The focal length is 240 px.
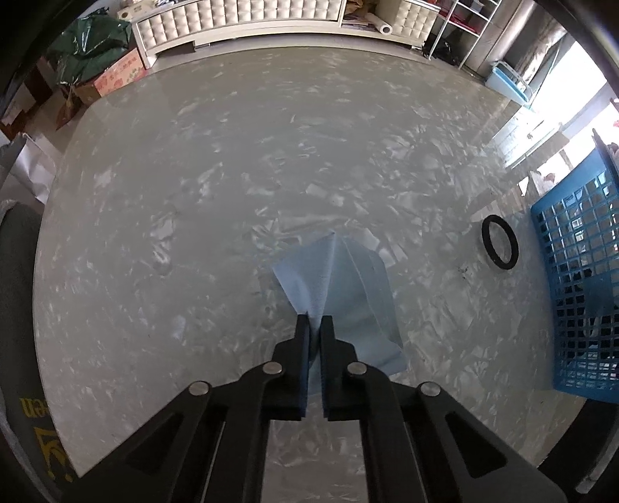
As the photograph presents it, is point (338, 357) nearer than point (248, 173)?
Yes

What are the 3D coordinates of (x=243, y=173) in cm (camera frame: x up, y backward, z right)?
(5.5, -14.3, -4.5)

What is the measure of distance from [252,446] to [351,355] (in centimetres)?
5.2

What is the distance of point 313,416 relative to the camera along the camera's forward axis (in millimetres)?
110

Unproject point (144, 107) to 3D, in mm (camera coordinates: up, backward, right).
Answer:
(151, -155, -168)

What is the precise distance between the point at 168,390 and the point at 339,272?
0.122 meters

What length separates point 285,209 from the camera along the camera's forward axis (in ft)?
0.457

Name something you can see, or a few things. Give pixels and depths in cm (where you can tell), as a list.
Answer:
- basket [580,279]
- marble table [194,194]: 13.6 cm
- light blue cloth [348,286]: 12.1 cm
- black ring [499,246]

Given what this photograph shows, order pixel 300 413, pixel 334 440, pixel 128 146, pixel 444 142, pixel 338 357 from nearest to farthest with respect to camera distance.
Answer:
pixel 300 413 → pixel 338 357 → pixel 334 440 → pixel 128 146 → pixel 444 142

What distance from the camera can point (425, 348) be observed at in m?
0.126

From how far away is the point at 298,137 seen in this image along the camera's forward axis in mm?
155

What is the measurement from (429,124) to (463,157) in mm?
44

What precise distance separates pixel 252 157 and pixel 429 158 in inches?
5.41

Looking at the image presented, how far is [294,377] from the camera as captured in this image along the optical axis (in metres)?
0.074

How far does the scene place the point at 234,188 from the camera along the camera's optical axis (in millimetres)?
140

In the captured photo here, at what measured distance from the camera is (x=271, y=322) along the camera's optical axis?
0.399ft

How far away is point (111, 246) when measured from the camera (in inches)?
4.77
